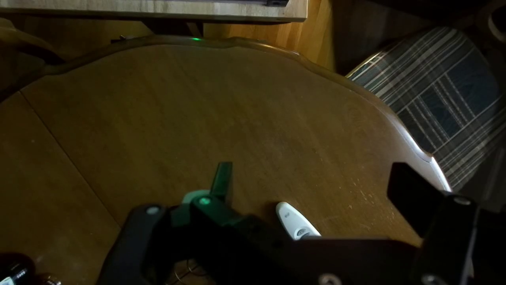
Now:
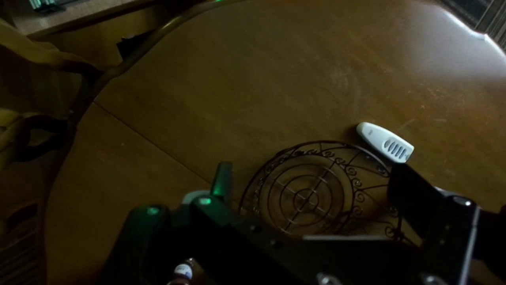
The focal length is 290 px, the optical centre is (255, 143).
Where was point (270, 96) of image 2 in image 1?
[199, 144]
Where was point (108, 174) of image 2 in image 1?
[7, 166]
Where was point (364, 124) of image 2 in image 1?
[284, 204]
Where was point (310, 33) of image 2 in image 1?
[258, 98]
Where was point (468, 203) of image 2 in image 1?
on the gripper
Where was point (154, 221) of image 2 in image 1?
on the gripper
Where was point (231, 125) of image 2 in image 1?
[151, 159]
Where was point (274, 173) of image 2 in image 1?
hidden
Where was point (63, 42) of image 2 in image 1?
[65, 22]
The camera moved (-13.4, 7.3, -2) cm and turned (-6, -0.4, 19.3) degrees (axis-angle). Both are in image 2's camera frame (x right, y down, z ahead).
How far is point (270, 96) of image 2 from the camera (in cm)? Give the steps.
In image 1: (199, 144)
Lens distortion: small
With the camera's turn undone = (199, 144) rotated by (6, 0.4, -19.3) degrees = (199, 132)
Parallax in x = 199 − 270 = -71 px
Pixels from centre = 199 − 255 = -56 px
Depth = (focal length × move right − pixels from centre × move ahead) ÷ parallax = (290 × (-13.4) − (-56) × (-2)) ÷ (-71) = (-3886 − 112) ÷ (-71) = -3998 ÷ (-71) = 56.3 cm
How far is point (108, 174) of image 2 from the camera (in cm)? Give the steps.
In image 1: (7, 166)
Lens distortion: small
With the camera's turn undone = (7, 166) rotated by (6, 0.4, -19.3) degrees = (31, 215)
Parallax in x = 31 − 108 = -77 px
Pixels from centre = 31 − 255 = -224 px
Depth = (focal length × move right − pixels from centre × move ahead) ÷ parallax = (290 × (-13.4) − (-224) × (-2)) ÷ (-77) = (-3886 − 448) ÷ (-77) = -4334 ÷ (-77) = 56.3 cm
